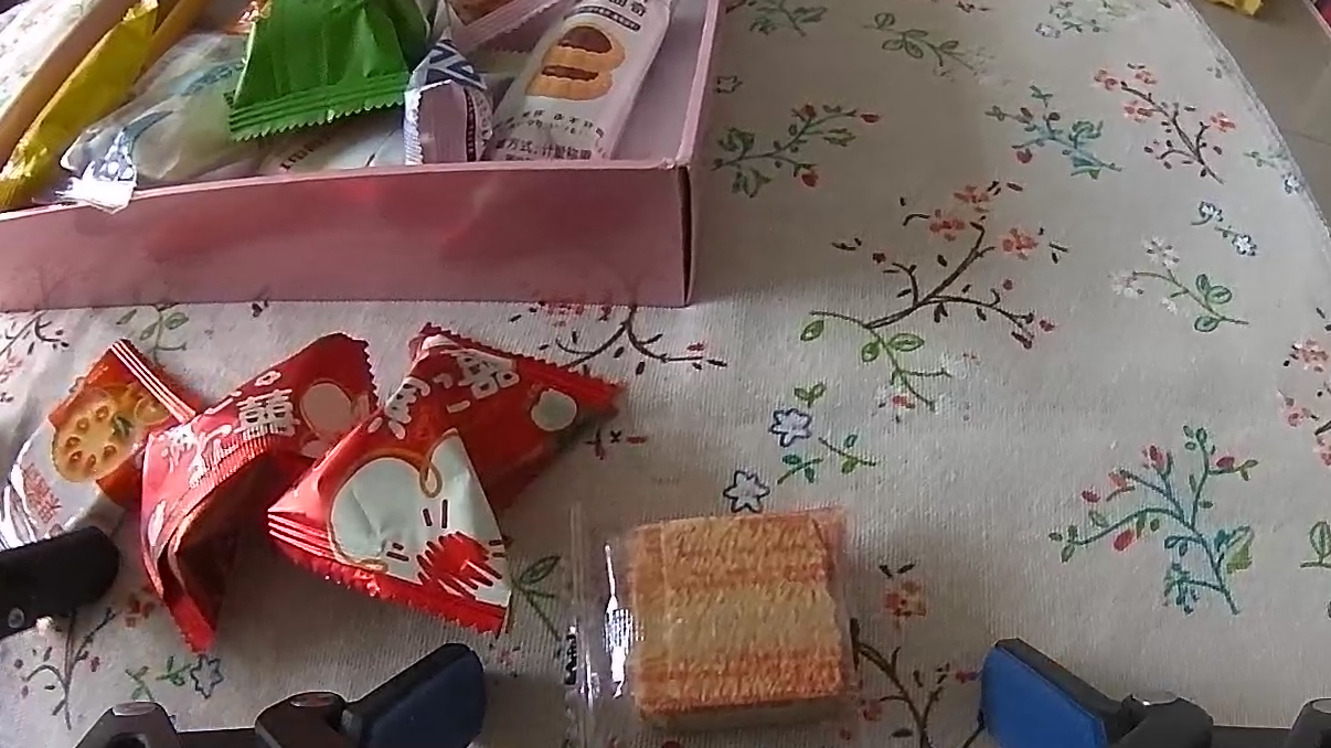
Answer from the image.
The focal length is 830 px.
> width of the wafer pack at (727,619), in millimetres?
~37 millimetres
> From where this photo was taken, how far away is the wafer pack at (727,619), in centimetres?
~13.7 centimetres
